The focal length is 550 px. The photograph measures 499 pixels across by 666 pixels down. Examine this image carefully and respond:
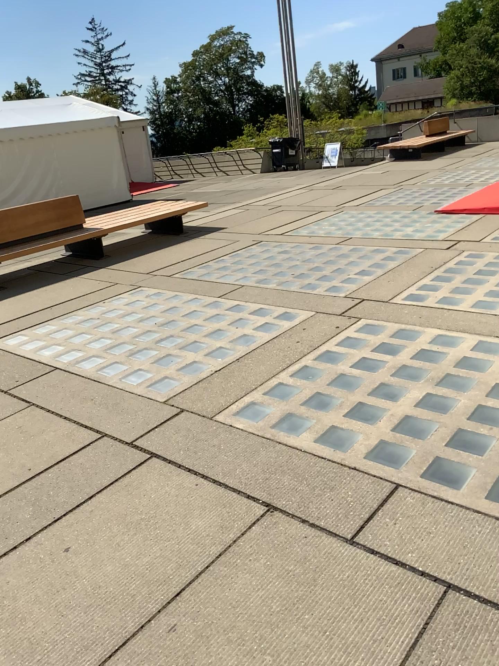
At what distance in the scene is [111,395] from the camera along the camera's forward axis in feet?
11.3

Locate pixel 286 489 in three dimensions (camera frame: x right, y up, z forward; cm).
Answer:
(16, -70, 237)

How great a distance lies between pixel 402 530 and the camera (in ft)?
6.74

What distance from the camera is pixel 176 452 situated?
2756mm

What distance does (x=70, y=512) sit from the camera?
94.3 inches

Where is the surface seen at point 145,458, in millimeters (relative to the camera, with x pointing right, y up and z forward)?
(-512, -658, 2750)

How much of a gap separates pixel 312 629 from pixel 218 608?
32 centimetres

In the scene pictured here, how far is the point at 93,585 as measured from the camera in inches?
78.3

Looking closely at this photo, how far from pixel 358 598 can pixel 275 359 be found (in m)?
2.06

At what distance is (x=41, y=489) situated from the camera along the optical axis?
2.59m

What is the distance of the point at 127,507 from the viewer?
239 cm

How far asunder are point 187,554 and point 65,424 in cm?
139

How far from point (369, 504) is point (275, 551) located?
1.42ft

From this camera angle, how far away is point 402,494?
2.23 m

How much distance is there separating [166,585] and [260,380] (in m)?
1.63

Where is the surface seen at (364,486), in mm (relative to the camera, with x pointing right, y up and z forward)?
(485, -675, 2320)

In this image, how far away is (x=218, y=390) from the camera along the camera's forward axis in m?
3.35
